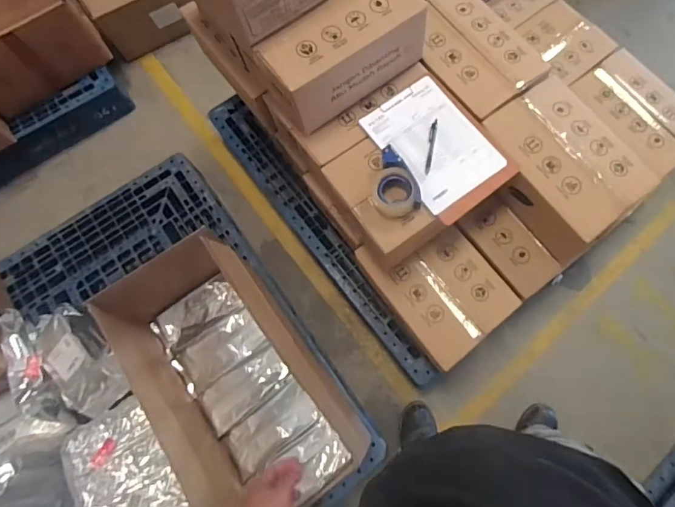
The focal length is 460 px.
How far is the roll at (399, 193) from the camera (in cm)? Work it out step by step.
Endpoints: (397, 167), (397, 219)
True span ~ 11.6 cm
Span in pixels = 219 - 167 = 52 px
Distance = focal length * true span / span in pixels = 460 * 11.6 / 52 = 102.6 cm
